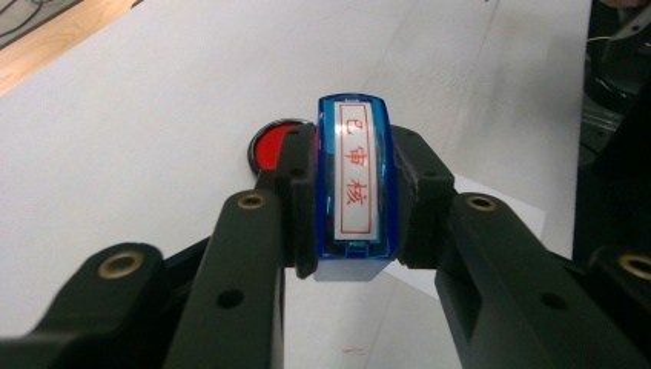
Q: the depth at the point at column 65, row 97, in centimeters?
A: Approximately 31.1 centimeters.
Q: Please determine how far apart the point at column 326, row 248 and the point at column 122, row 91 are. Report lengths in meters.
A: Just about 0.316 meters.
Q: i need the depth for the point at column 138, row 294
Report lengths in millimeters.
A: It's 56 millimeters away.
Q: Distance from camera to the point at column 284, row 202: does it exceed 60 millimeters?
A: Yes.
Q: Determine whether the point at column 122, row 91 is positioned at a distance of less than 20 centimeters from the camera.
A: No.
